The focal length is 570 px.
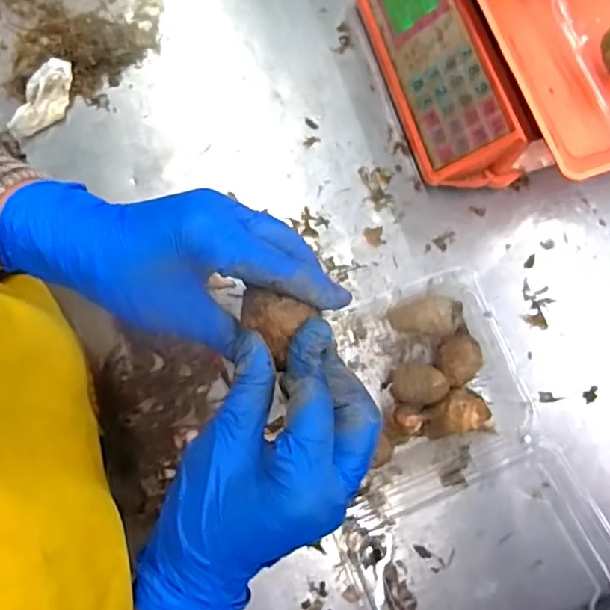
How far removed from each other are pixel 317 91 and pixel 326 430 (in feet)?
1.097

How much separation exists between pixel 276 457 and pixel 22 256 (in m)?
0.159

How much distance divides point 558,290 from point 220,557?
35.1 cm

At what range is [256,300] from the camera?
295 mm

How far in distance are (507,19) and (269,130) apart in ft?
0.696

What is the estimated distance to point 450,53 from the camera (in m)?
0.430

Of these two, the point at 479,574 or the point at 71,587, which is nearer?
the point at 71,587

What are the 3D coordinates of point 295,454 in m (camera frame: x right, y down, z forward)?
(-0.004, 0.061, 0.256)

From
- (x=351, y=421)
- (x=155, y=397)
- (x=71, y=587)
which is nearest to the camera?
(x=71, y=587)

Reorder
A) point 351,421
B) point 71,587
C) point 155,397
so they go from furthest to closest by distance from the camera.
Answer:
point 155,397 > point 351,421 > point 71,587

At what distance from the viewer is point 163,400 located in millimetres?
458

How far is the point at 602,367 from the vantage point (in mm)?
480

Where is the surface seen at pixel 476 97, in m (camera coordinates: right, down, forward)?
(0.133, -0.162, 0.422)

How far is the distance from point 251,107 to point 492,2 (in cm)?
21.5

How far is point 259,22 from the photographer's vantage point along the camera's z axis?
1.639 ft

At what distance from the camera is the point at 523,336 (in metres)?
0.480

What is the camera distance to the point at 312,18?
500 mm

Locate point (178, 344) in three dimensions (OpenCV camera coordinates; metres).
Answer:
(-0.102, 0.029, 0.465)

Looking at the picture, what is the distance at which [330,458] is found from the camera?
0.265 metres

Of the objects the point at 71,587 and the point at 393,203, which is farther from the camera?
the point at 393,203

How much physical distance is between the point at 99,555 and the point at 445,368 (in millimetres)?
282

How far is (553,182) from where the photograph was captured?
49.2 cm

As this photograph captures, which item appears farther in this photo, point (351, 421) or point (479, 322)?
point (479, 322)
